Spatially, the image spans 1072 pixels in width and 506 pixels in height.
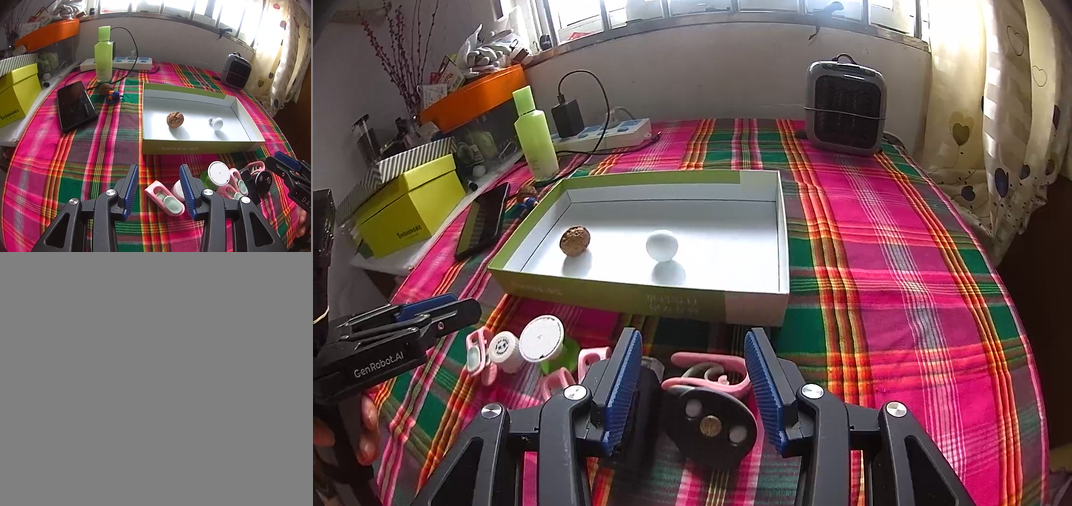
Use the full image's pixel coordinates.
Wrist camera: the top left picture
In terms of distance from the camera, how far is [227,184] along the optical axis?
0.137m

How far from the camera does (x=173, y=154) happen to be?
0.182m

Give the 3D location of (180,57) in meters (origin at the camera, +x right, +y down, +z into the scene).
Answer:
(0.116, -0.336, 0.556)

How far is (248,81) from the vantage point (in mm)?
605

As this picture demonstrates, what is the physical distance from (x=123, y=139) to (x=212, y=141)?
13.2 cm

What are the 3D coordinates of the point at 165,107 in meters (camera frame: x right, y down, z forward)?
(0.021, -0.037, 0.259)

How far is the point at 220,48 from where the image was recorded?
51.6 cm

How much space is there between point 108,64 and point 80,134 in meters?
0.200

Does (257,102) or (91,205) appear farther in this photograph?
(257,102)

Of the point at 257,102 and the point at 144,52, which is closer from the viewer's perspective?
the point at 257,102

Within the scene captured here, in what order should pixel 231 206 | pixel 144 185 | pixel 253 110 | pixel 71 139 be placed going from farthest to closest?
pixel 253 110 → pixel 71 139 → pixel 144 185 → pixel 231 206

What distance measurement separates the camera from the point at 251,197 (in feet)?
0.407

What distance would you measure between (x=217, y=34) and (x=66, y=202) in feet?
2.569

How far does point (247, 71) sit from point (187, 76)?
0.248m

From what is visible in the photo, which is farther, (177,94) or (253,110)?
(253,110)

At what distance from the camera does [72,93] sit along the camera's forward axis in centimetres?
24.4

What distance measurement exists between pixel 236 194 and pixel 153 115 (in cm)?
19.0

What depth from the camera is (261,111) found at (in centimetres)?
36.0

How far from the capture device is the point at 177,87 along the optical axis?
0.263 metres

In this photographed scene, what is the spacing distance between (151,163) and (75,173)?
0.111 metres

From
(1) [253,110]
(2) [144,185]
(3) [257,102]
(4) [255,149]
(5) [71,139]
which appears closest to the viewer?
(2) [144,185]

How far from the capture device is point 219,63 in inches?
22.77

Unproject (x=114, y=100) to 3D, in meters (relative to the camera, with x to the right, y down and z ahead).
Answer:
(-0.086, -0.053, 0.256)
